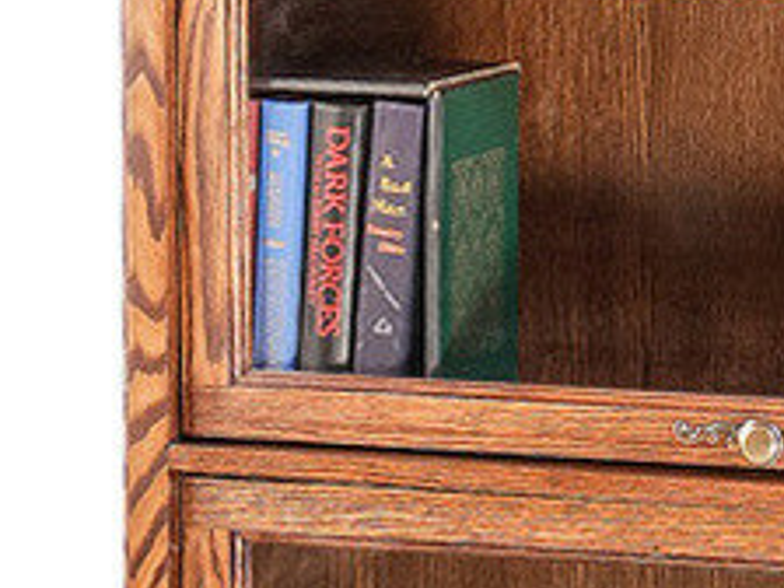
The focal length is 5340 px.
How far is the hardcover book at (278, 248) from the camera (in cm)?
405.5
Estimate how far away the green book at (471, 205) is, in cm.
411.3
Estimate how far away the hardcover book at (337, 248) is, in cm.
405.1
